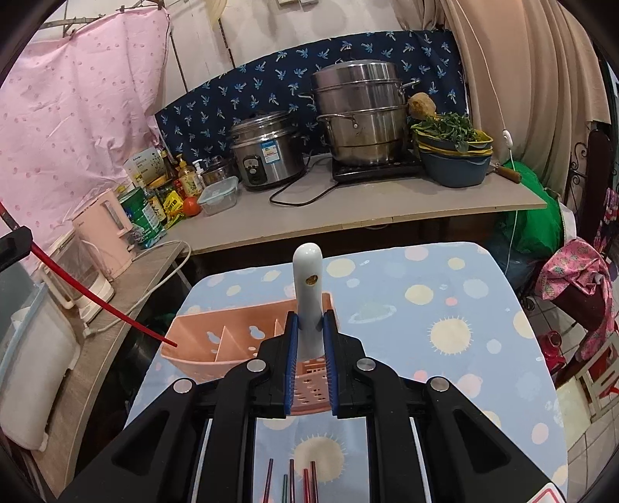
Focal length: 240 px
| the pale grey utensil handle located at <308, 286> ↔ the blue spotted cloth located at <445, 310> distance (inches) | 12.1 |
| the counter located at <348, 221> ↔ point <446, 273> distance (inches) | 9.7 |
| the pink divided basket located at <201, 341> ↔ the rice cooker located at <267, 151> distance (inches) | 25.7 |
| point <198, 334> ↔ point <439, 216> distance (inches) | 20.7 |
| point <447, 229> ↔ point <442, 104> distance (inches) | 21.2 |
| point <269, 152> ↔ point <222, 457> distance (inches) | 31.8 |
